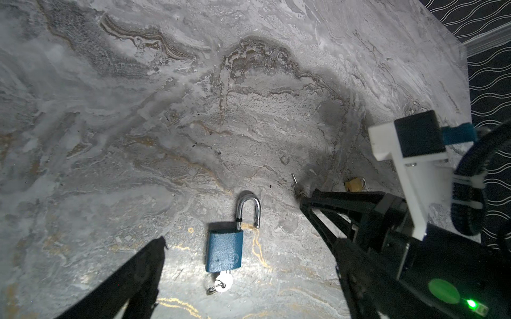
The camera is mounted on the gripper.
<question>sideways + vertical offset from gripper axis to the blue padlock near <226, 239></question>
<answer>left: 24 millimeters, down: 73 millimeters</answer>
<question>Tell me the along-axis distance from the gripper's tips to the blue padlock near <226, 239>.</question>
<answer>around 64 millimeters</answer>
